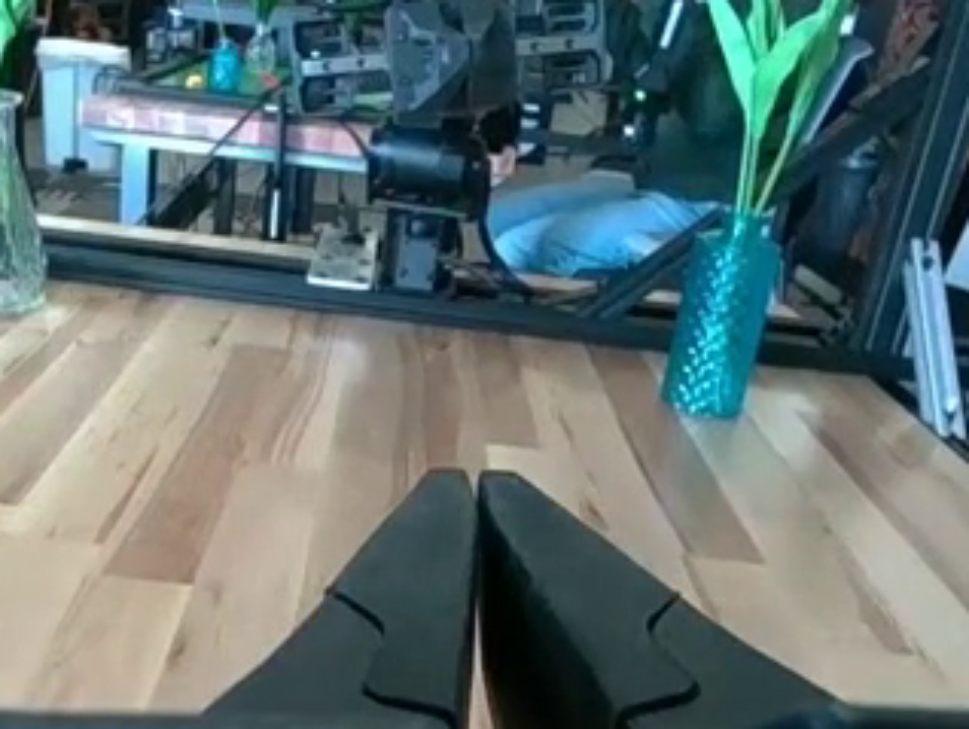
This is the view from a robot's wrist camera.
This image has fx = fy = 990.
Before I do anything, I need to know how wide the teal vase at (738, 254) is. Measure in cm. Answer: Roughly 5.3 cm.
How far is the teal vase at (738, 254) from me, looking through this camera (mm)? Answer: Roughly 623 mm.
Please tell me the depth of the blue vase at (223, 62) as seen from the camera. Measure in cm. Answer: Roughly 207.2 cm.
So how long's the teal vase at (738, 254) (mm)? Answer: Roughly 133 mm.
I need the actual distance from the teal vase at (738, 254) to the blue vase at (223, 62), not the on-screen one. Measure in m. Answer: Roughly 1.649 m.
